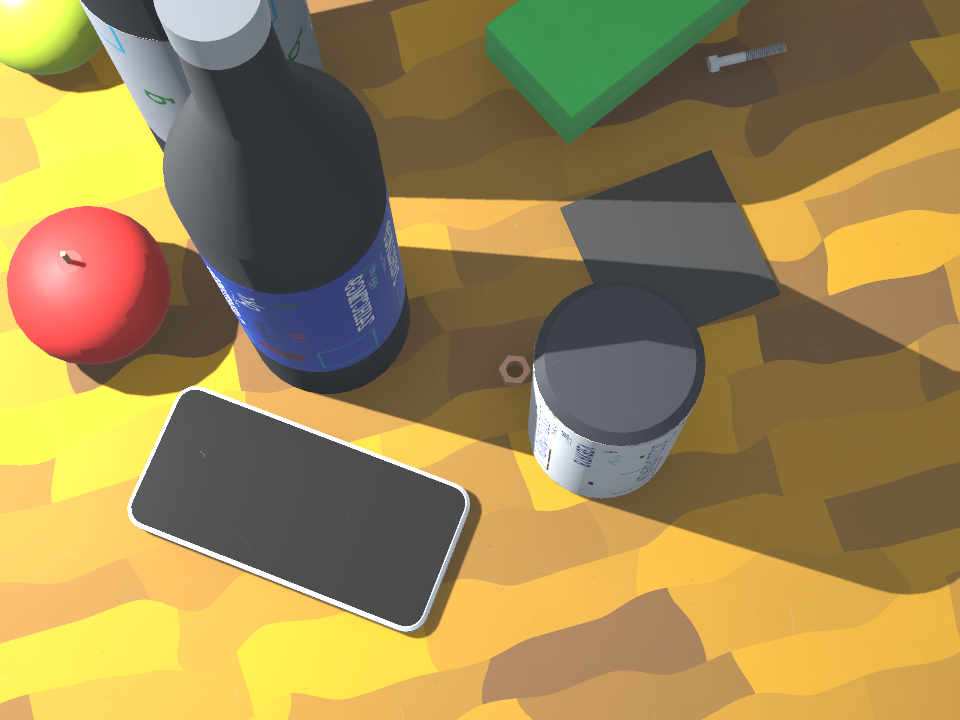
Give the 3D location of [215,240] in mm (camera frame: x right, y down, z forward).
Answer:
(-91, -41, 501)

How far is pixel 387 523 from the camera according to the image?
2.156ft

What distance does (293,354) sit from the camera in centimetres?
61.9

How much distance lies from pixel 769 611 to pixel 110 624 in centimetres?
29.5

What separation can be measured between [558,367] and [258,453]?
175mm

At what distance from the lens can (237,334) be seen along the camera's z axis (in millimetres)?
690

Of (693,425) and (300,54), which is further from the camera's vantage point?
(693,425)

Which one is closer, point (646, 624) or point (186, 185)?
point (186, 185)

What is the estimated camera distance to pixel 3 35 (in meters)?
0.68

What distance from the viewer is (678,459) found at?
672mm

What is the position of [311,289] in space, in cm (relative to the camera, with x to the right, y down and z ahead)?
(-6.2, -2.6, 53.8)

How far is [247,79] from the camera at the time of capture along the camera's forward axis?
425 mm

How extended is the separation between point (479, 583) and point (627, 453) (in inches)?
4.88

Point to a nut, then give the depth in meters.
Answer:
(514,361), 0.679 meters

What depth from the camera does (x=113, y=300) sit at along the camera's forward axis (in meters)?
0.63

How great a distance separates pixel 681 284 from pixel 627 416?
0.15m

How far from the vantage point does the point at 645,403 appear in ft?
1.82

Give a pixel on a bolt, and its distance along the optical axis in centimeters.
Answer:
[743, 56], 71.9 centimeters

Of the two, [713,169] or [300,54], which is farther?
[713,169]
